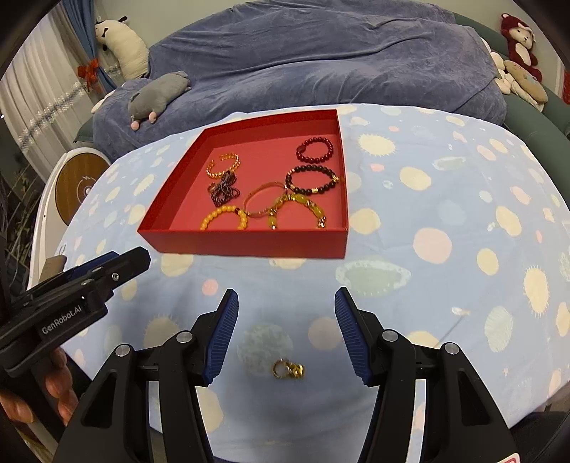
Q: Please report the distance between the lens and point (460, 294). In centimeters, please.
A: 16.2 centimetres
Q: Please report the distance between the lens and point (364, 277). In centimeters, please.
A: 19.8 centimetres
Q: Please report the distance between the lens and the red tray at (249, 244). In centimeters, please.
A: 21.3 centimetres
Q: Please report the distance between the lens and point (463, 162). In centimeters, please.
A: 25.5 centimetres
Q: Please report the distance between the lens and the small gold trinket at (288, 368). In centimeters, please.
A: 16.5 centimetres
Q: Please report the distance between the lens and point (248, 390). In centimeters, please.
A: 15.8 centimetres
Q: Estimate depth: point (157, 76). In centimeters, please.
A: 106.5 centimetres
